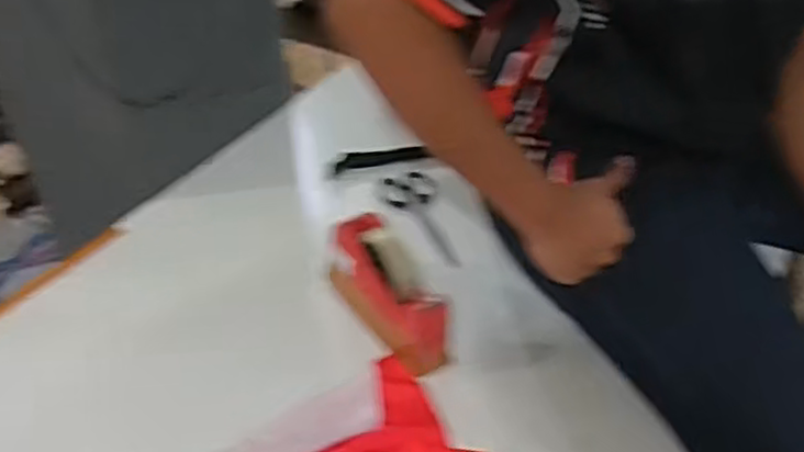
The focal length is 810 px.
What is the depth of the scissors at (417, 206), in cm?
113.0
